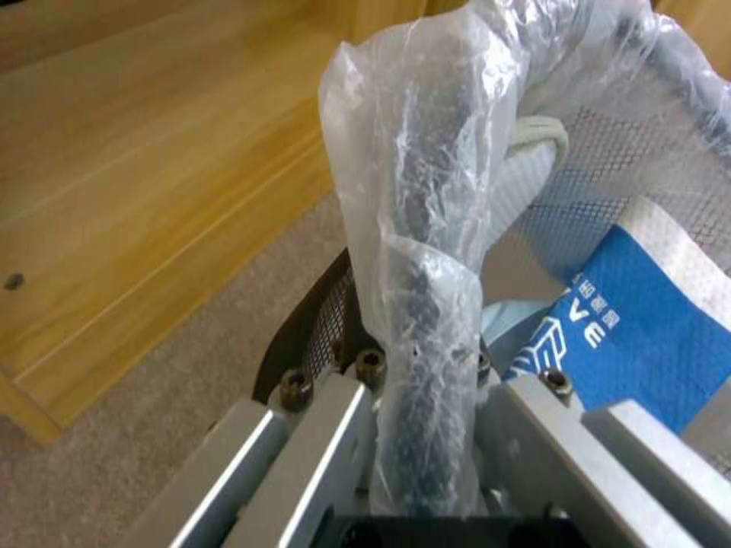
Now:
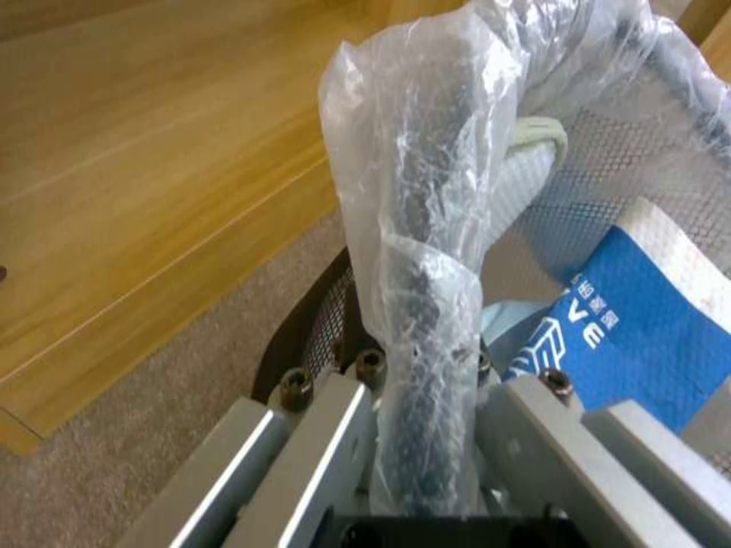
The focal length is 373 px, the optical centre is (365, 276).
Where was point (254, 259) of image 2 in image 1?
[244, 253]
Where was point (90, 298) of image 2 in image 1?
[100, 295]
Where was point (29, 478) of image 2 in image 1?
[52, 464]
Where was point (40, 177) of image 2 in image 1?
[46, 193]
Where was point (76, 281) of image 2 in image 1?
[86, 281]
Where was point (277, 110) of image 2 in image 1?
[258, 116]
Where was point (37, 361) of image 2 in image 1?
[58, 352]
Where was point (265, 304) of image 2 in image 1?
[257, 293]
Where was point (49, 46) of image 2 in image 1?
[43, 74]
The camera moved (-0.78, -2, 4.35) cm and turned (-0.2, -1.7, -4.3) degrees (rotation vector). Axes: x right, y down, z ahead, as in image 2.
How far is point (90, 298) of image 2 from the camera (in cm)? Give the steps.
Match in image 1: (100, 295)
Lens distortion: small
Corrected for the turn = (100, 295) rotated by (0.2, 1.7, 4.3) degrees = (116, 274)
Shift in x = 116 - 90 = 26 px
Pixels from centre = 116 - 365 = -249 px
Depth = (focal length × move right - pixels from centre × move ahead) / shift = (373 × (-0.78) - (-249) × 4.35) / 26 = (-290.94 - (-1083.15)) / 26 = 792.21 / 26 = 30.5 cm
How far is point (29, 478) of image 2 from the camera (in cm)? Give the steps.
Match in image 1: (52, 464)
Lens distortion: small, but non-square pixels can throw off triangulation
Estimated depth ≈ 31.8 cm
